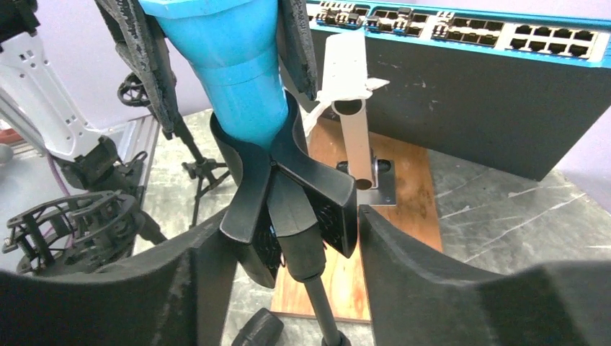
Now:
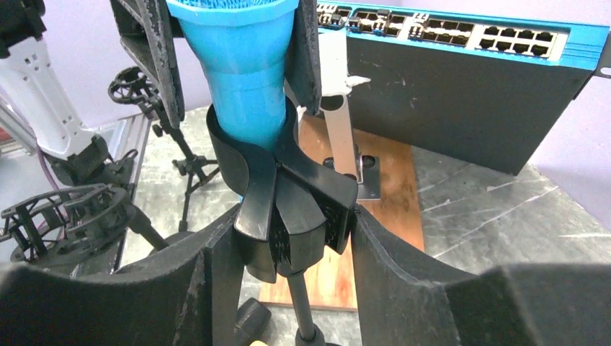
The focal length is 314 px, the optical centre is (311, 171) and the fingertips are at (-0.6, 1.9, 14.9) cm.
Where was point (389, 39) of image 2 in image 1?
[410, 39]
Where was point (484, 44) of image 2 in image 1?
[515, 44]
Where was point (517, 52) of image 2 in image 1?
[553, 53]
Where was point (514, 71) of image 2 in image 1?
[548, 72]
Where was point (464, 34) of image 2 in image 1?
[493, 34]
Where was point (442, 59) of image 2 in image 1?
[466, 60]
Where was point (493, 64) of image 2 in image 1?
[525, 65]
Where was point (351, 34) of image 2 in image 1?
[369, 34]
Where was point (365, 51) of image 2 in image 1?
[384, 52]
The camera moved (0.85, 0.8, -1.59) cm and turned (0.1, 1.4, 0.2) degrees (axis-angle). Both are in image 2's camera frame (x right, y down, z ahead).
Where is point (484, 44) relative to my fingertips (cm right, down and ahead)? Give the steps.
Match in image 1: (515, 44)
Lens distortion: small
Without the rotation = (515, 44) rotated by (-0.1, -1.4, -0.2) degrees = (504, 46)
Parallax in x = 504 - 484 = 20 px
Pixels from centre = 504 - 311 = 193 px
Depth = (focal length * move right - pixels from centre * move ahead) / parallax = (314 * 0.85 - 193 * (-1.59)) / 20 = (266.9 - (-306.87)) / 20 = 573.77 / 20 = 28.7 cm
Right of the camera ≈ 16.1 cm
Down from the camera ≈ -11.8 cm
Offset = (right, down, depth) - fingertips = (16.1, -11.8, 28.7) - (-0.6, 1.9, 14.9) = (16.7, -13.7, 13.8) cm
Between the fingers? no
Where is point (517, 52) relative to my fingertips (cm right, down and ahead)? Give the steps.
Match in image 1: (553, 53)
Lens distortion: small
Without the rotation = (553, 53) rotated by (-0.1, -1.4, -0.2) degrees = (540, 55)
Parallax in x = 540 - 517 = 23 px
Pixels from centre = 540 - 311 = 229 px
Depth = (focal length * move right - pixels from centre * move ahead) / parallax = (314 * 0.85 - 229 * (-1.59)) / 23 = (266.9 - (-364.11)) / 23 = 631.01 / 23 = 27.4 cm
Right of the camera ≈ 18.3 cm
Down from the camera ≈ -10.5 cm
Offset = (right, down, depth) - fingertips = (18.3, -10.5, 27.4) - (-0.6, 1.9, 14.9) = (18.9, -12.4, 12.5) cm
Between the fingers? no
